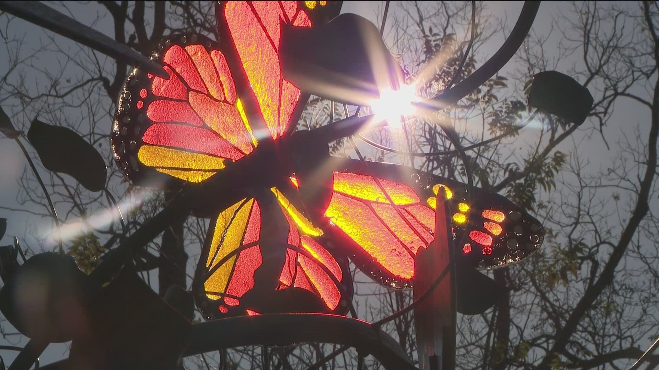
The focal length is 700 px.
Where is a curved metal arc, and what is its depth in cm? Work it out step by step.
Location: (450, 151)
Opposite edges: (360, 139), (537, 114)
Apparent span = √((537 - 360)² + (139 - 114)²) = 179 px
True span ≈ 38.9 cm
Distance = focal length × true span / apparent span = 700 × 38.9 / 179 = 152.1 cm
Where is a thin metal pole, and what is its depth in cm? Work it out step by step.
Location: (45, 193)
Opposite edges: (18, 137), (62, 253)
Apparent span = √((62 - 18)² + (253 - 137)²) = 124 px
True span ≈ 21.9 cm
Distance = focal length × true span / apparent span = 700 × 21.9 / 124 = 123.6 cm
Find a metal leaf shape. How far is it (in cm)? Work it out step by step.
Location: (338, 60)
Opposite edges: (279, 47), (402, 72)
Apparent span = √((402 - 279)² + (72 - 47)²) = 126 px
True span ≈ 18.7 cm
Distance = focal length × true span / apparent span = 700 × 18.7 / 126 = 103.9 cm
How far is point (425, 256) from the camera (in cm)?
129.2
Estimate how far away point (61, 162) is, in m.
1.090
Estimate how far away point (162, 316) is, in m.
0.888
